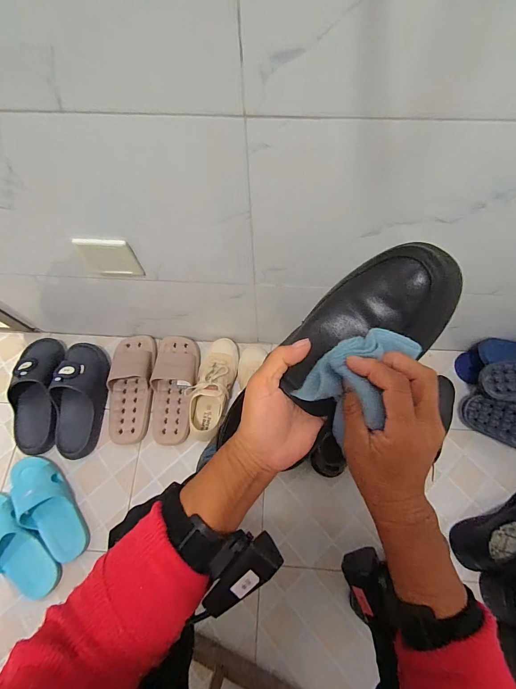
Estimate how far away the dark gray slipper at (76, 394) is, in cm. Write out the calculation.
Edges: (82, 342), (72, 460)
Actual size parallel to the image plane ≈ 28.0 cm
Size in pixels = sqrt((82 - 72)^2 + (460 - 342)^2) = 118 px
Focal length ≈ 320 px
Distance = focal length * actual size / size in pixels = 320 * 28.0 / 118 = 75.9 cm
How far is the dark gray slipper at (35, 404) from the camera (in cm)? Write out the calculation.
Edges: (40, 338), (26, 455)
Actual size parallel to the image plane ≈ 27.9 cm
Size in pixels = sqrt((40 - 26)^2 + (455 - 338)^2) = 118 px
Distance = focal length * actual size / size in pixels = 320 * 27.9 / 118 = 75.7 cm
